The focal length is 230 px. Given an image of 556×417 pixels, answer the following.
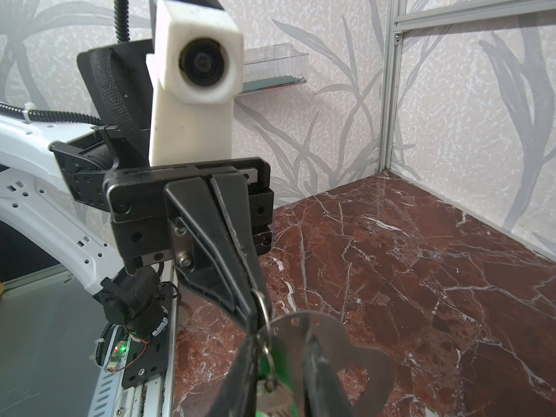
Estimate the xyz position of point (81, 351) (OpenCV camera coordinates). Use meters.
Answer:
(-0.383, 0.260, 0.453)

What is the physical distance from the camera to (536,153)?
456 mm

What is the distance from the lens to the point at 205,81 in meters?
0.11

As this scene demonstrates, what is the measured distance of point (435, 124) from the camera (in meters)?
0.63

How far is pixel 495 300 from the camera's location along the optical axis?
39.9cm

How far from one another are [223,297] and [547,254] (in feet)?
2.12

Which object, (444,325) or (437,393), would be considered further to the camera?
(444,325)

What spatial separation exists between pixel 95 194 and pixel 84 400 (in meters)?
0.38

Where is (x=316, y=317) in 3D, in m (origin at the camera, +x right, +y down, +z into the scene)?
(0.016, 0.042, 0.096)

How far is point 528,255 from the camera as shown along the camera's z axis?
456 millimetres

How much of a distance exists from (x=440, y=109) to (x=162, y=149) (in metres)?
0.71

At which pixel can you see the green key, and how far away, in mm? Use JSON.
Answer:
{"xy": [278, 360], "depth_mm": 93}

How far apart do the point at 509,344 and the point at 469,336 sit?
1.94 inches

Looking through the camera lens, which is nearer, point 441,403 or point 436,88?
point 441,403

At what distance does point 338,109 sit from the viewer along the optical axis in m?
0.73

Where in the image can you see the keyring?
(350, 346)

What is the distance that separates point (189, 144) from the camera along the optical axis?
0.14 metres

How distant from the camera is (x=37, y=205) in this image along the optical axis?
1.080ft

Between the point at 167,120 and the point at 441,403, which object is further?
the point at 441,403
